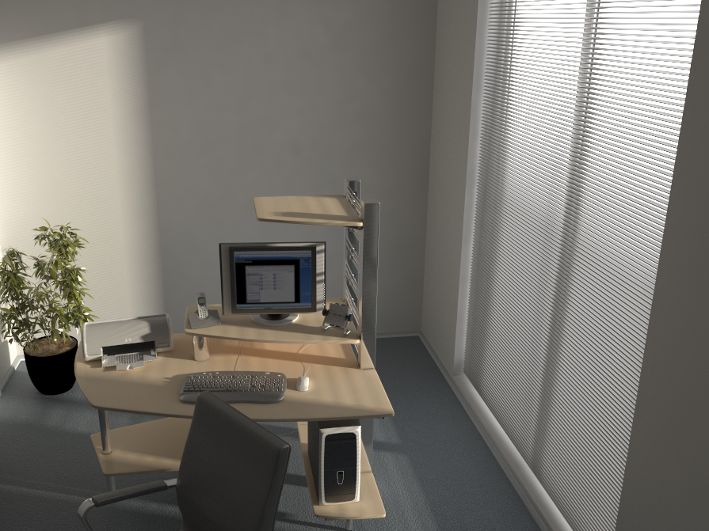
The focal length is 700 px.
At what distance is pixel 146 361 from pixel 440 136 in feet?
8.26

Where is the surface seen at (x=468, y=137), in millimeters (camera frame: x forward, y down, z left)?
(4272, -781, -694)

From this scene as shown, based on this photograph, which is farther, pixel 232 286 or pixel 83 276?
pixel 83 276

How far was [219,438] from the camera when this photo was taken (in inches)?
96.5

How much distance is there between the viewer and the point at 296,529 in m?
3.42

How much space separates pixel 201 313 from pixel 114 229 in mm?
1696

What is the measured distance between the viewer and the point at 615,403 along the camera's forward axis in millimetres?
2902

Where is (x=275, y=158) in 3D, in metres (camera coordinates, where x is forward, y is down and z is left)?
(4.89, -0.75, 0.55)

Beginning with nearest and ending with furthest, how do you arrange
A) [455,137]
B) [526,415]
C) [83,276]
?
[526,415] → [455,137] → [83,276]

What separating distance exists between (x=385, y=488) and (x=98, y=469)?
5.13 feet

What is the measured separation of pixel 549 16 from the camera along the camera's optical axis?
11.7 ft

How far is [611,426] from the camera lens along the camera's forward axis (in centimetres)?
293

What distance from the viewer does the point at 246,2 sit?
453cm

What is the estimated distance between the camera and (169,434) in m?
3.67

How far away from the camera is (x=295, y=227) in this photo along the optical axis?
16.7 feet

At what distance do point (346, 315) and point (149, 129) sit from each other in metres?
2.18

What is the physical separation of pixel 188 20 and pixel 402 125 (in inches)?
63.1

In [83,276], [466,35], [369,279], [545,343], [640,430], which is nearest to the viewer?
[640,430]

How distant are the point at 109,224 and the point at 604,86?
3391 millimetres

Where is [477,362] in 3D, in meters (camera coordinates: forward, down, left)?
(4.50, 0.62, -0.78)

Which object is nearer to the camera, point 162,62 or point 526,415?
point 526,415

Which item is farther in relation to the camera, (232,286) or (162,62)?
(162,62)

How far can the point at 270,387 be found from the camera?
10.5 ft
